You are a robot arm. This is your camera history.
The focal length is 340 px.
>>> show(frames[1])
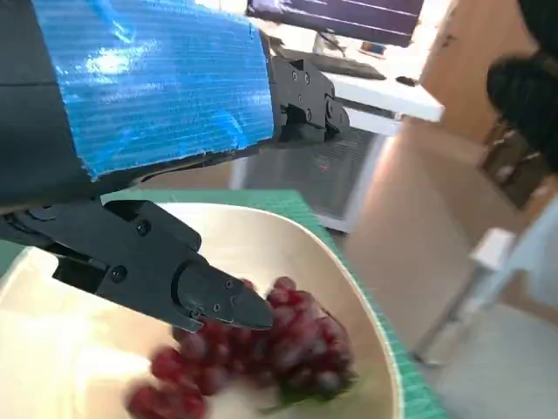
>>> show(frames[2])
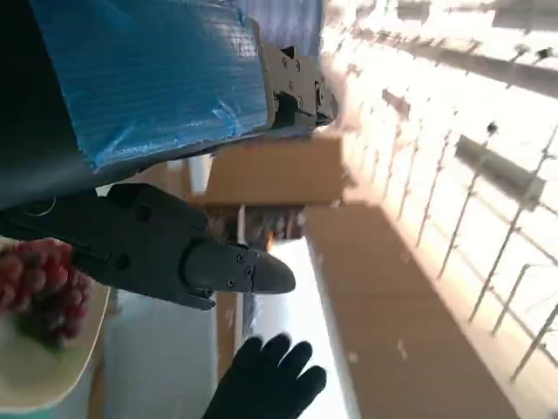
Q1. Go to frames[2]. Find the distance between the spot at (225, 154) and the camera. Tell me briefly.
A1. Approximately 489.9 cm.

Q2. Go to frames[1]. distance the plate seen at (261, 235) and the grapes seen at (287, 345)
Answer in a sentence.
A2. The distance is about 12.1 cm.

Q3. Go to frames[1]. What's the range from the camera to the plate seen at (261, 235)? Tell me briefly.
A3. Roughly 31.6 cm.

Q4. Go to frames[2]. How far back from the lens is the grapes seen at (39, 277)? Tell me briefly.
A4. Close to 28.2 cm.

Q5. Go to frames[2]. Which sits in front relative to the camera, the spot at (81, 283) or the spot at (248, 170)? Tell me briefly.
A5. Should be the spot at (81, 283).

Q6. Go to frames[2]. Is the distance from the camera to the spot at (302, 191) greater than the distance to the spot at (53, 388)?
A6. yes

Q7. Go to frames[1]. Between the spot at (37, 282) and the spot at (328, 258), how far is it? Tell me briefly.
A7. Straight line: 20.9 cm.

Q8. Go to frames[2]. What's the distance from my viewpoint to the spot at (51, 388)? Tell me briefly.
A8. 30.3 cm, roughly.

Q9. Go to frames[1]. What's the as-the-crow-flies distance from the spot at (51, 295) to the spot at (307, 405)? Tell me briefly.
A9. Straight line: 17.9 cm.

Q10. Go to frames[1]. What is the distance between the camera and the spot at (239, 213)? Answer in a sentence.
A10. It's roughly 30.8 cm from the lens.

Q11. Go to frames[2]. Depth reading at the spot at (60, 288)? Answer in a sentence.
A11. It's 32.7 cm away.

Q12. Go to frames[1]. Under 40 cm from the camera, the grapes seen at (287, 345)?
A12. yes

